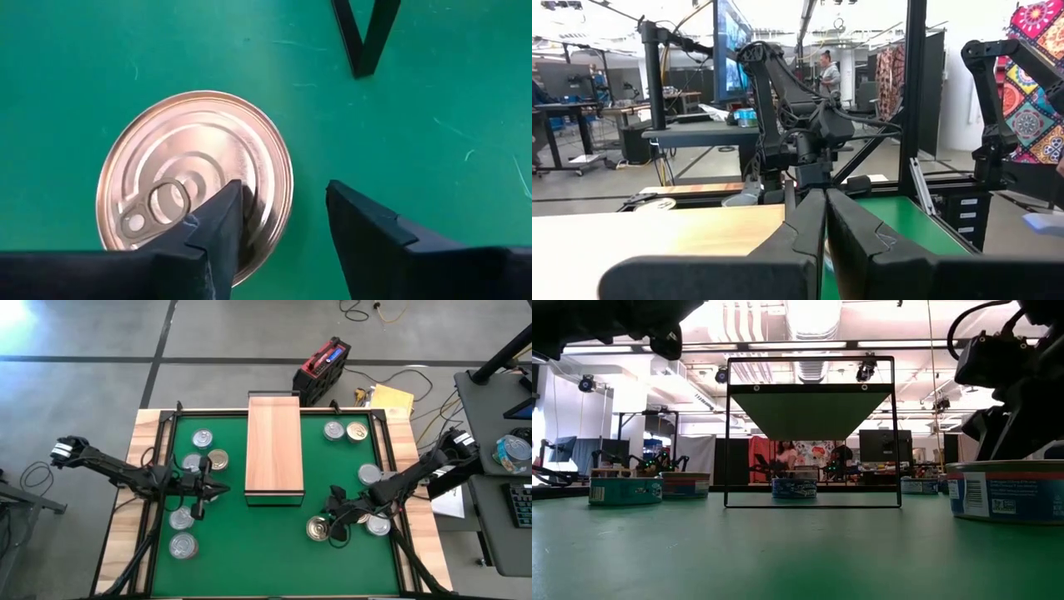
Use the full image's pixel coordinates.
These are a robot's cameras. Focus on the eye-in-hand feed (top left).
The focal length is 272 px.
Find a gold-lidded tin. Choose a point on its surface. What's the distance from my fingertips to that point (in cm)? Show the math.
Where the fingertips would meet: at (291, 196), depth ≈ 10.9 cm
Gold-lidded tin: at (195, 180), depth ≈ 11.9 cm
Forward = object depth − fingertip depth = 11.9 − 10.9 = 1.0 cm
Right of the fingertips ≈ -4.1 cm
Down from the fingertips ≈ -0.5 cm
Total distance = √(forward² + right² + down²) = √(1.0² + (-4.1)² + (-0.5)²) = 4.2 cm
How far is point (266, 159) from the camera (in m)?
0.12
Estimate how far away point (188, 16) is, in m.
0.20
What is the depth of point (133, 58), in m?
0.20
